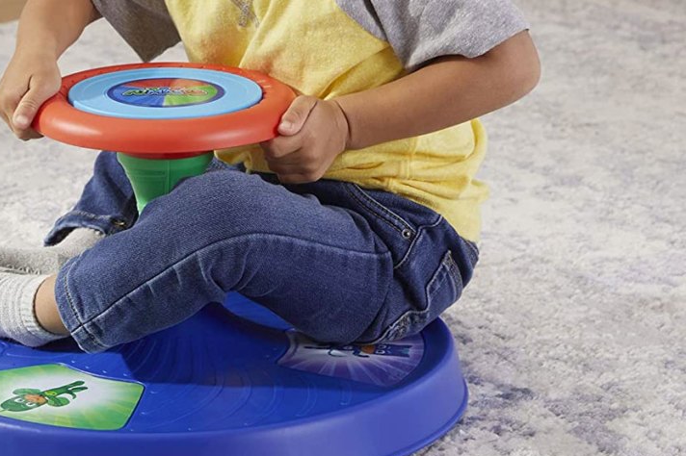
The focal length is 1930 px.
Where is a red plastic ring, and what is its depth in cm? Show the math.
Location: (164, 130)
Opposite edges: (32, 124), (286, 109)
Apparent size = √((286 - 32)² + (124 - 109)²) = 254 px
Real size ≈ 18.3 cm
Distance = focal length × real size / apparent size = 1930 × 18.3 / 254 = 139.1 cm
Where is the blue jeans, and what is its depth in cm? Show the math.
Location: (256, 256)
Opposite edges: (45, 241), (475, 263)
Apparent size = √((475 - 45)² + (263 - 241)²) = 431 px
Real size ≈ 31.6 cm
Distance = focal length × real size / apparent size = 1930 × 31.6 / 431 = 141.5 cm
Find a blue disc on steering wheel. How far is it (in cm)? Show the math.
Location: (165, 92)
Opposite edges: (68, 94), (260, 92)
Apparent size = √((260 - 68)² + (94 - 92)²) = 192 px
Real size ≈ 14.5 cm
Distance = focal length × real size / apparent size = 1930 × 14.5 / 192 = 145.8 cm
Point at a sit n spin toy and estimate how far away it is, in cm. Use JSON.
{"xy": [176, 373], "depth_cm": 144.3}
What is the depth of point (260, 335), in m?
1.508
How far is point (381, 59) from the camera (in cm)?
148.0
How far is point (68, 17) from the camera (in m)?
1.621
